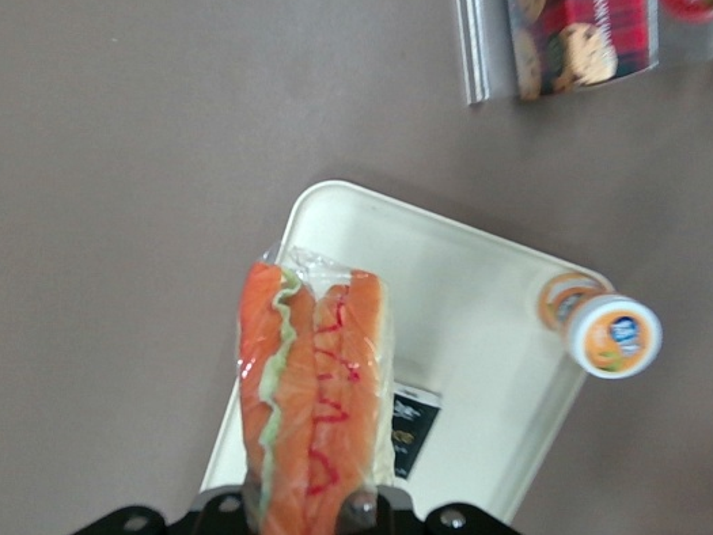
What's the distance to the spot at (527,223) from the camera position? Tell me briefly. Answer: Seen from the camera, the spot at (527,223) lies at a depth of 40.6 cm.
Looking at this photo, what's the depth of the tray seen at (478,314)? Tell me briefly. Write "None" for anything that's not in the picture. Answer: Relative to the camera, the tray seen at (478,314) sits at a depth of 42.2 cm.
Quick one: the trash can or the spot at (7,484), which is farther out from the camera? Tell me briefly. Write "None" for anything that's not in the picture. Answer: None
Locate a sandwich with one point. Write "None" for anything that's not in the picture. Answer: (314,395)
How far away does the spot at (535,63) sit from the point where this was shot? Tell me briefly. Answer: Seen from the camera, the spot at (535,63) lies at a depth of 32.4 cm.
